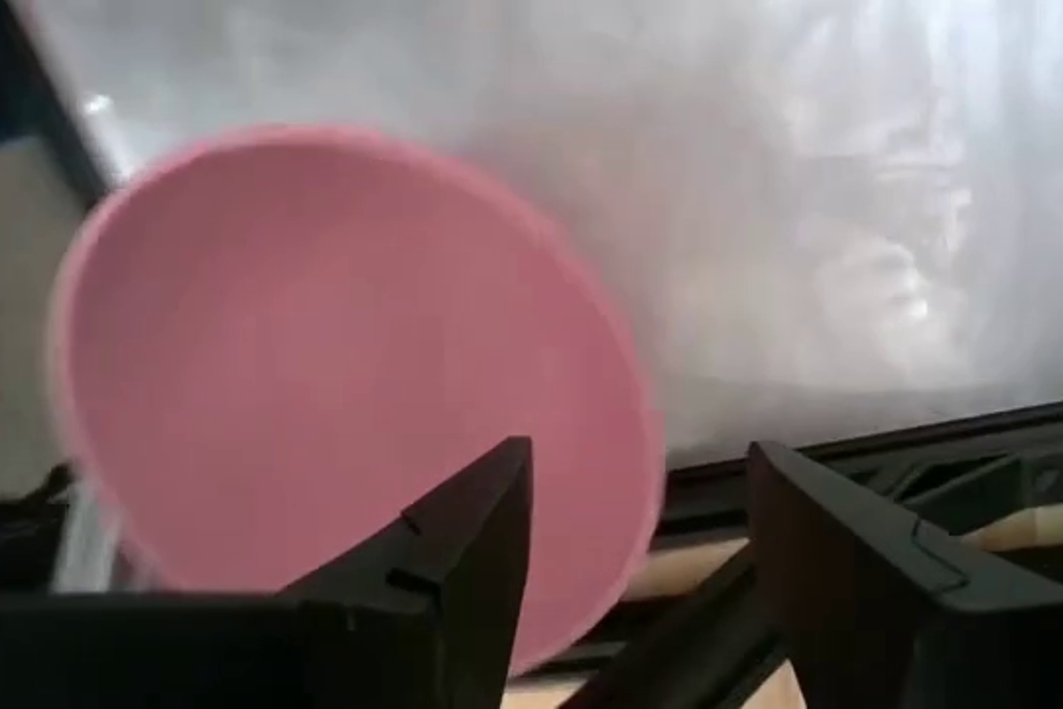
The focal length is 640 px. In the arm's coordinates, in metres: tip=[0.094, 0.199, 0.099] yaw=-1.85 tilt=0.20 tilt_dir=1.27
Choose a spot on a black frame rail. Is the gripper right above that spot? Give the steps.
Black frame rail: at (965, 463)
Spot straight below the gripper: (669, 333)
Offset right in the picture ~ 0.081 m
Offset up in the picture ~ -0.030 m
Picture right, in the arm's axes = (cos(yaw), sin(yaw)) = (cos(-1.85), sin(-1.85)) = (-0.276, -0.961)
Picture up, in the arm's axes = (-sin(yaw), cos(yaw)) = (0.961, -0.276)
Move = offset right * picture right + offset up * picture up = 0.081 * (-0.276, -0.961) + (-0.030) * (0.961, -0.276) = (-0.051, -0.070) m
Target = tip + move = (0.094, 0.199) + (-0.051, -0.070) = (0.043, 0.129) m
Distance to move = sqrt((-0.051)**2 + (-0.070)**2) = 0.087 m
Lined up (within 0.02 m)? 0.087 >= 0.02, so no
